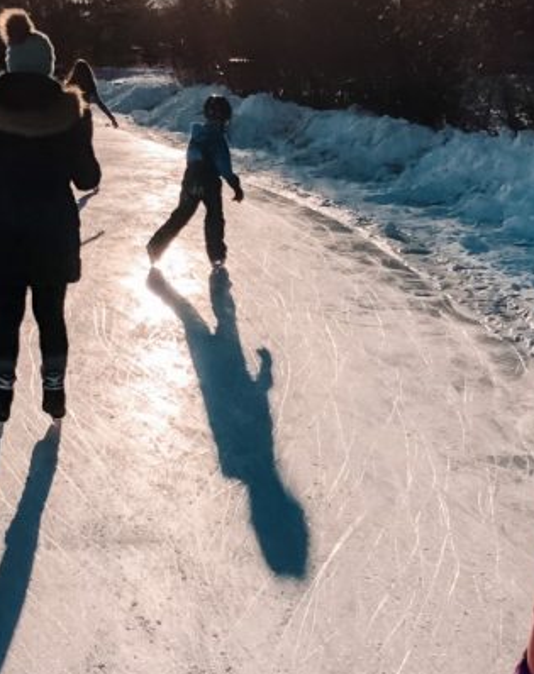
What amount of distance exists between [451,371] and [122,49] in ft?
107

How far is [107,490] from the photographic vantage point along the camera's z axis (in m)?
3.82

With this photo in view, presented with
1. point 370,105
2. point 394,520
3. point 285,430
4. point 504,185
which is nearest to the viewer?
point 394,520

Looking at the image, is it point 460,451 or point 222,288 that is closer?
point 460,451

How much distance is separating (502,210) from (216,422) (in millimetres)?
5449

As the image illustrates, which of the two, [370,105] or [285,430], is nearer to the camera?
[285,430]

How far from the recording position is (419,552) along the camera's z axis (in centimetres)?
345

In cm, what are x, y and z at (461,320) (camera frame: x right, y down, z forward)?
(119, -11, 606)

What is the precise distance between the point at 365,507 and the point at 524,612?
2.55ft

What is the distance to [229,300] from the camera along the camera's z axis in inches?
252

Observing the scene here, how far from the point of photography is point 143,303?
6270 millimetres

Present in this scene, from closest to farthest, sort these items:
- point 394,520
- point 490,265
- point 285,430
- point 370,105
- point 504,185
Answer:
point 394,520, point 285,430, point 490,265, point 504,185, point 370,105

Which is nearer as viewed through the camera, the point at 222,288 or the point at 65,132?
the point at 65,132

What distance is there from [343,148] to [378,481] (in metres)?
10.2

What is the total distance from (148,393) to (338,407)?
0.92 metres

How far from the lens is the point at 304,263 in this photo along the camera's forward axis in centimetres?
739

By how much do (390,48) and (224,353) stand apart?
1043 cm

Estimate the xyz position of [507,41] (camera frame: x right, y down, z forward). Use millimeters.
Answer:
(2782, -3420, 11140)

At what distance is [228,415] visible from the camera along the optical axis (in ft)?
15.0

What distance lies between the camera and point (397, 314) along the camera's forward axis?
6.16 m

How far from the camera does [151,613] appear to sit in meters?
3.07

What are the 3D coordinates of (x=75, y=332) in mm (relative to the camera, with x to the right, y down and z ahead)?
(-1101, -32, 5649)

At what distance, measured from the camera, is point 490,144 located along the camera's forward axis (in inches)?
430
